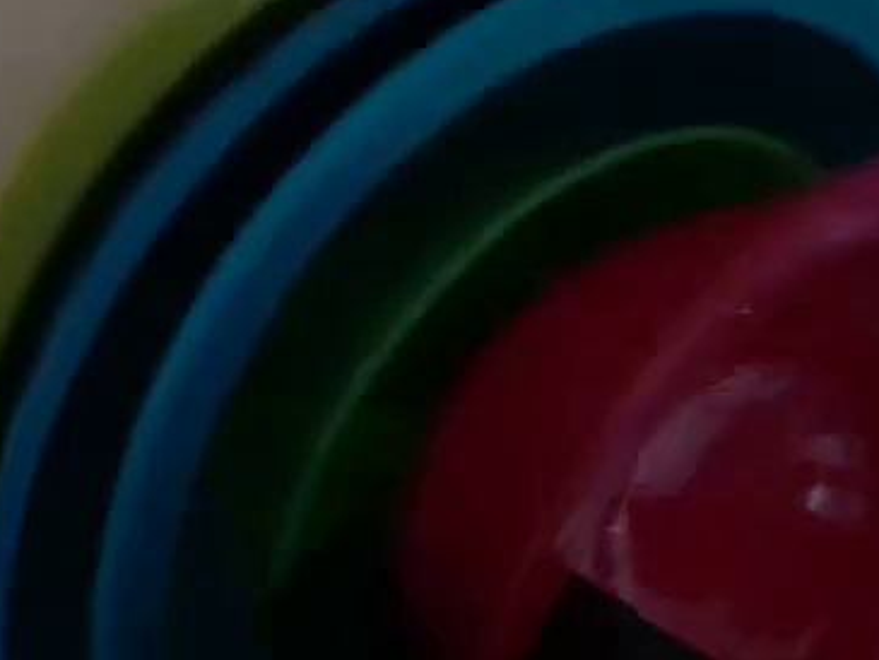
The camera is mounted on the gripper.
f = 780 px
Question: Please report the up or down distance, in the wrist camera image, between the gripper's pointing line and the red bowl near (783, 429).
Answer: 0.6 cm up

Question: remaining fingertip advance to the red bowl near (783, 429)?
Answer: 2.9 cm

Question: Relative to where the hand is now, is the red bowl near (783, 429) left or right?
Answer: right

